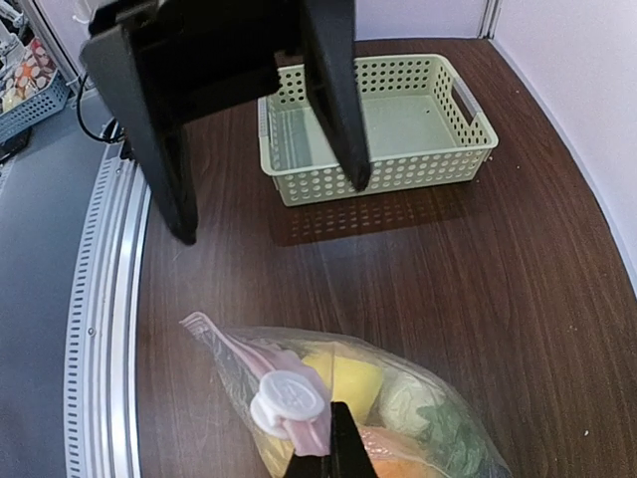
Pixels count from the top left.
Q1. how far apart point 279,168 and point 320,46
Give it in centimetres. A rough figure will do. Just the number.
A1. 37

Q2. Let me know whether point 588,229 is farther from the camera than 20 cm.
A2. yes

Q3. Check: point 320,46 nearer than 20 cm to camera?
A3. yes

